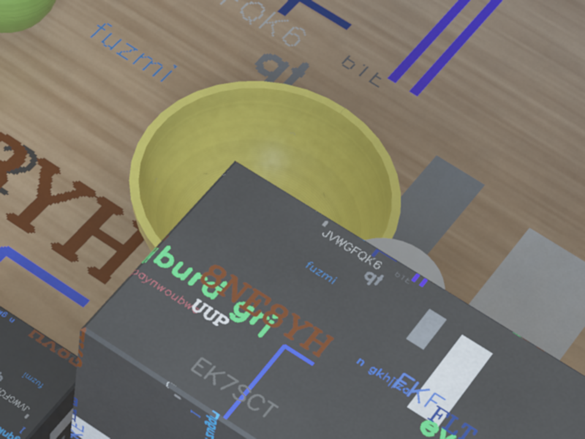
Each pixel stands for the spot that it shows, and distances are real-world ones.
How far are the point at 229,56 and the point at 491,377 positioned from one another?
323mm

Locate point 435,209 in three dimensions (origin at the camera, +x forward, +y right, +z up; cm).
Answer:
(72.9, 5.0, 0.3)

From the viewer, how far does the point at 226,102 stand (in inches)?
27.88

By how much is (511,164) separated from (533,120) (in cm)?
2.3

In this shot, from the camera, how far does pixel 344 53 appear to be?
0.767 metres

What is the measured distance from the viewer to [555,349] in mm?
701

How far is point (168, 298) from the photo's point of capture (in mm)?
458

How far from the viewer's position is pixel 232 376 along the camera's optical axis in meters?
0.448

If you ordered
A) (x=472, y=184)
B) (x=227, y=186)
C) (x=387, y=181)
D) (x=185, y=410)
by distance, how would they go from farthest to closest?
1. (x=472, y=184)
2. (x=387, y=181)
3. (x=227, y=186)
4. (x=185, y=410)

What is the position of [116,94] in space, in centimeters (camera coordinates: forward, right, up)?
(74.1, -6.2, 4.4)

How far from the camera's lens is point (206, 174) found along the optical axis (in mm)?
715

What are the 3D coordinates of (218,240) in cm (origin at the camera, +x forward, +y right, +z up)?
(46.9, -1.7, -0.5)

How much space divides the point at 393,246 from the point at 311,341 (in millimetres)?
98

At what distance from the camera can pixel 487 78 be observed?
0.768 meters

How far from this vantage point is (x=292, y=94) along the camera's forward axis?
708 millimetres

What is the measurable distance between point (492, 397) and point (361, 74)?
1.056 ft

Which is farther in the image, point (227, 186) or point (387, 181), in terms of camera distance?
point (387, 181)

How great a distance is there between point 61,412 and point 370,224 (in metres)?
0.132

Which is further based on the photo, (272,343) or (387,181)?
(387,181)

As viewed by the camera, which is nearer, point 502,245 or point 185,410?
point 185,410

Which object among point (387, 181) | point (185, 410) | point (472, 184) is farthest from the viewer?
point (472, 184)

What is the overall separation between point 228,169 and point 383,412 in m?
0.071

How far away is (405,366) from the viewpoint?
455mm
